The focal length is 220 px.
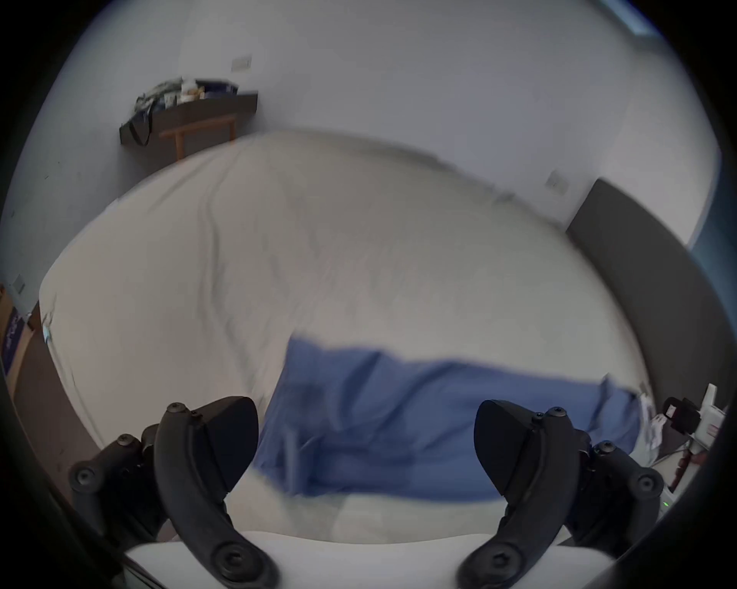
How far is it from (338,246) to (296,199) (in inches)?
7.01

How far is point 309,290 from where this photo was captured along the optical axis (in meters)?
0.274

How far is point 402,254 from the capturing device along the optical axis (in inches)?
14.83

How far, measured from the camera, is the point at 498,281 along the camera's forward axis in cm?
40.8

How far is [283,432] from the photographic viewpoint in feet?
0.527

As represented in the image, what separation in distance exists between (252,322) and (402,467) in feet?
0.717

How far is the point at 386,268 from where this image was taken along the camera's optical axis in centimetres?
33.9

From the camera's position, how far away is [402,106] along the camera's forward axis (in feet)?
2.912

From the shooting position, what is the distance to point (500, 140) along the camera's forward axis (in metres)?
0.877

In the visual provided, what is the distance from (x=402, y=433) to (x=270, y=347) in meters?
0.162

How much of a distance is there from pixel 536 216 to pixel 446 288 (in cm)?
134.9

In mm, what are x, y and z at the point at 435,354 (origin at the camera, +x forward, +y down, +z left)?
(257, 73, -83)

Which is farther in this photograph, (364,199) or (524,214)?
(524,214)

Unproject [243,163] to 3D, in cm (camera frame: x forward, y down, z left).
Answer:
(52.8, -41.6, 39.3)

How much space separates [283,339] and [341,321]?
7.1 centimetres

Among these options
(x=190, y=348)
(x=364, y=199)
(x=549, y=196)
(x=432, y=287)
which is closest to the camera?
(x=190, y=348)

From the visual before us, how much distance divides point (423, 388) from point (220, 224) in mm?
407

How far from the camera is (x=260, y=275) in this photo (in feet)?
0.881

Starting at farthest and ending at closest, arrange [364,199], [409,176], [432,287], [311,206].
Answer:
[409,176] → [364,199] → [311,206] → [432,287]

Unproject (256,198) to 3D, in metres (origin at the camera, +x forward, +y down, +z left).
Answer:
(0.395, -0.207, 0.238)

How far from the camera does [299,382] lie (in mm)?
197

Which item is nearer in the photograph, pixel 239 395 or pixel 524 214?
pixel 239 395

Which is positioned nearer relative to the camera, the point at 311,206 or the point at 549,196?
the point at 311,206
